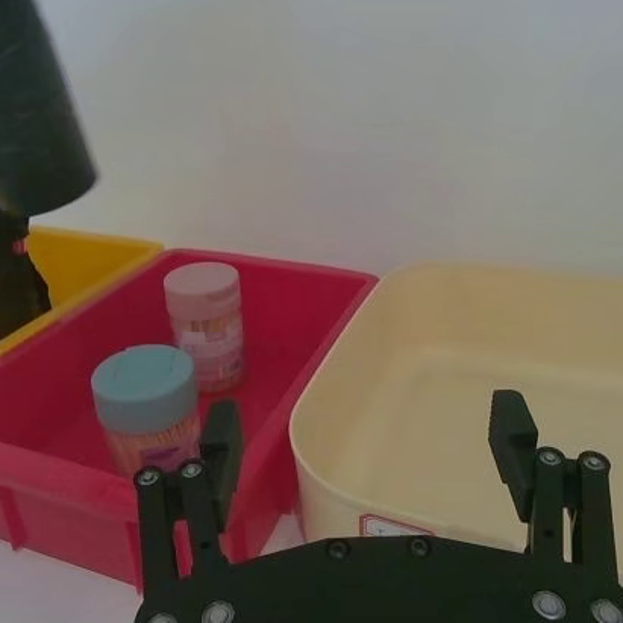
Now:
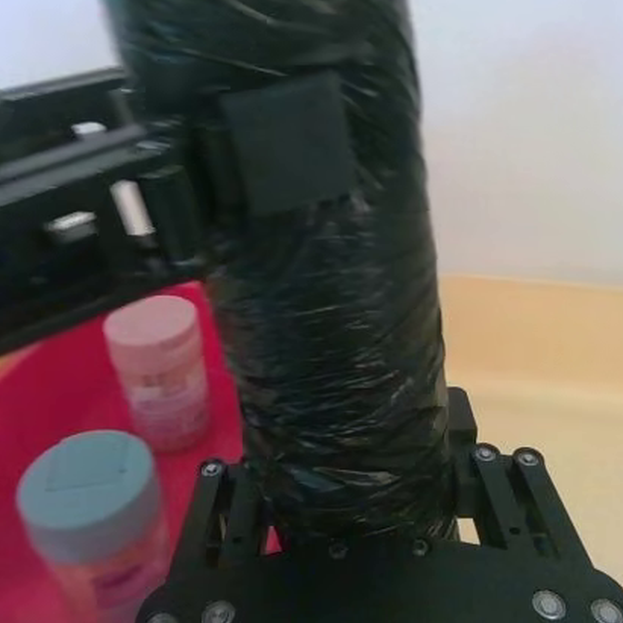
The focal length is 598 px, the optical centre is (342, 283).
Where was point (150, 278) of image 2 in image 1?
moved
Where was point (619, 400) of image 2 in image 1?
[608, 385]
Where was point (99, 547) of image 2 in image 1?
[147, 422]
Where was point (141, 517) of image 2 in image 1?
[181, 405]
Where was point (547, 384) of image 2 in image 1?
[544, 367]
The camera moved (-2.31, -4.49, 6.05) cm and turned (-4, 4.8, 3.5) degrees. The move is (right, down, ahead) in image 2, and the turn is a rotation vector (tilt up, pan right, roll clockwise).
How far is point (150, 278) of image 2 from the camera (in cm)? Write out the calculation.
Match in image 1: it moved, so can't triangulate
Depth ≈ 8.2 cm
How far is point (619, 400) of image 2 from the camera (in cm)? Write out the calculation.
Match in image 1: (608, 385)
Lens distortion: small
Without the rotation = (608, 385) rotated by (4, -4.8, -3.5) degrees = (552, 326)
Parallax in y = 326 − 400 = -74 px
Pixels from centre = 326 − 283 = 43 px
Depth = (focal length × move down − pixels from centre × move ahead) ÷ parallax = (598 × (-4.49) − 43 × 6.05) ÷ (-74) = (-2685.02 − 260.15) ÷ (-74) = -2945.17 ÷ (-74) = 39.8 cm
